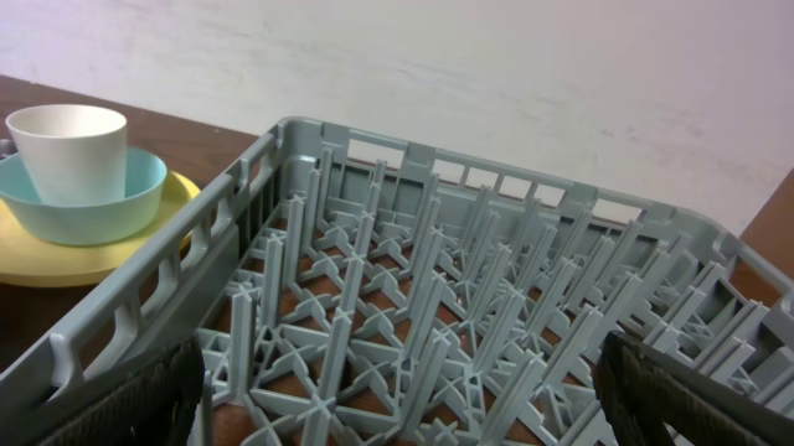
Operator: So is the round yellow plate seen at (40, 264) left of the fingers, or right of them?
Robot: Left, that's it.
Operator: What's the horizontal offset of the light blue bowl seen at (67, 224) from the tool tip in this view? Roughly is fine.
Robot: Roughly 248 millimetres to the left for the light blue bowl.
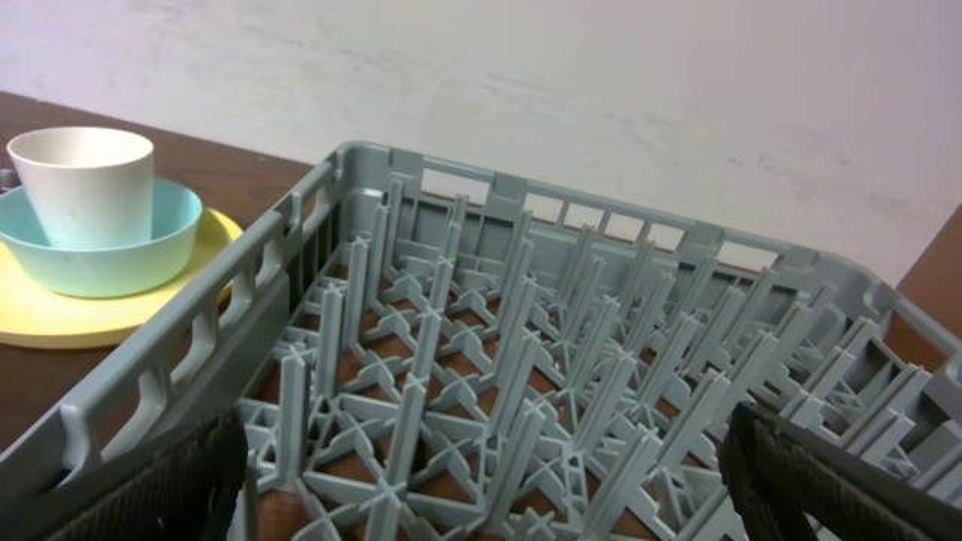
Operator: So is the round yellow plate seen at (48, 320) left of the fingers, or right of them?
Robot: Left, that's it.
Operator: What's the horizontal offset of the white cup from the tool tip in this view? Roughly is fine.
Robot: Roughly 237 millimetres to the left for the white cup.
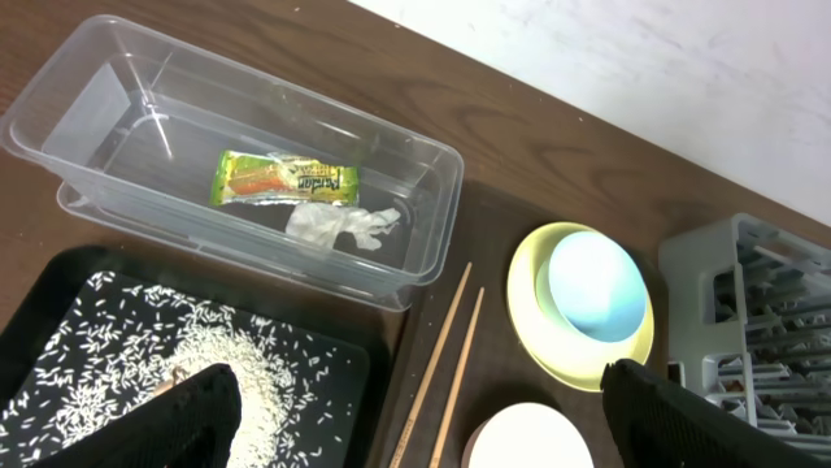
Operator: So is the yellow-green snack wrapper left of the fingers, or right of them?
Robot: Left, that's it.
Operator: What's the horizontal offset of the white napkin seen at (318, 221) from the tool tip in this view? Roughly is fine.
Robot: Roughly 92 millimetres to the left for the white napkin.
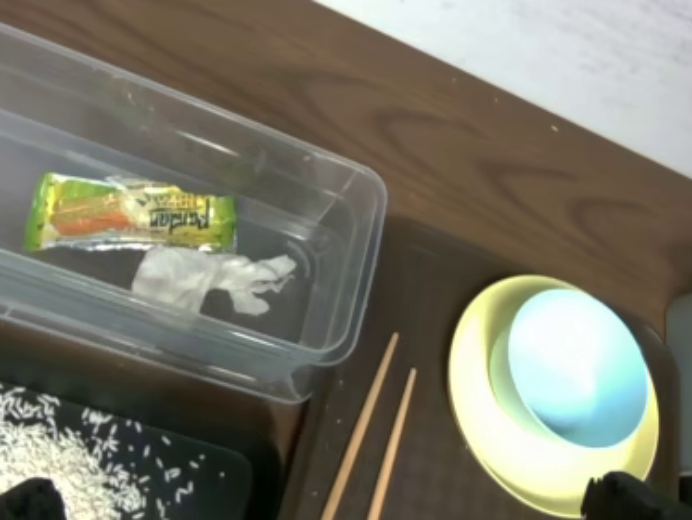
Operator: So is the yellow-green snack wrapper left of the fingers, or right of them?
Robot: Left, that's it.
